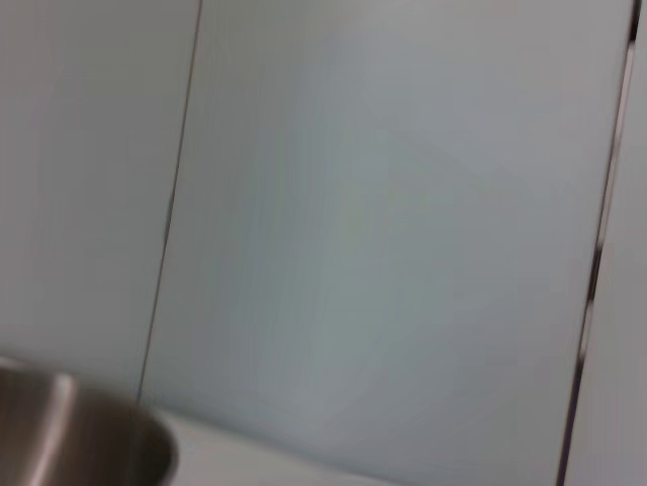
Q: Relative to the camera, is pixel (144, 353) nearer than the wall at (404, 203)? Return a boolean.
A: False
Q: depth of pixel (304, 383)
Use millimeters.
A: 560
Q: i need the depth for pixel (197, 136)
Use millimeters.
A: 630
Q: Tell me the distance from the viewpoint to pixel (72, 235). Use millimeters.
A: 685
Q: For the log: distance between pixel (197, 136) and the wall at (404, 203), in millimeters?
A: 235
